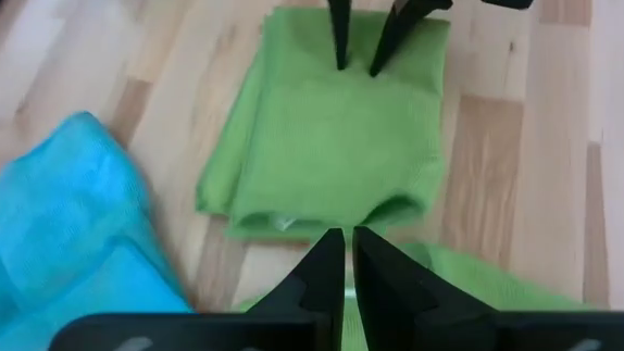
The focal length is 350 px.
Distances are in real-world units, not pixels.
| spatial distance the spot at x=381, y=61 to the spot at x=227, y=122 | 12.9 cm |
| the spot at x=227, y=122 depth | 28.3 cm |
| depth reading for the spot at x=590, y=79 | 26.4 cm |
